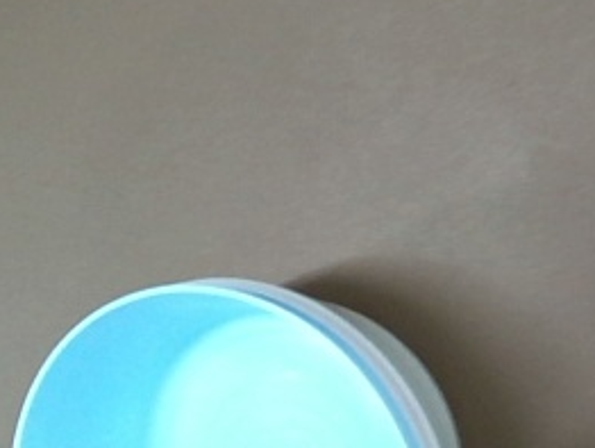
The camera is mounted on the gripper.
which one closer to camera, the spot at (228, 98) or the spot at (264, 299)? spot at (264, 299)
Which one is deeper in the image, the spot at (534, 242) or the spot at (94, 185)? spot at (94, 185)
Tell me how far into the scene the spot at (80, 333) sits, measured from the camera. Report lengths in mm. Leave out the unit. 235
What's the range from the camera to the spot at (96, 444), in mm? Leave out the unit. 258
How distant is the spot at (44, 437) from the spot at (264, 299), in mm? Leave out the unit. 76
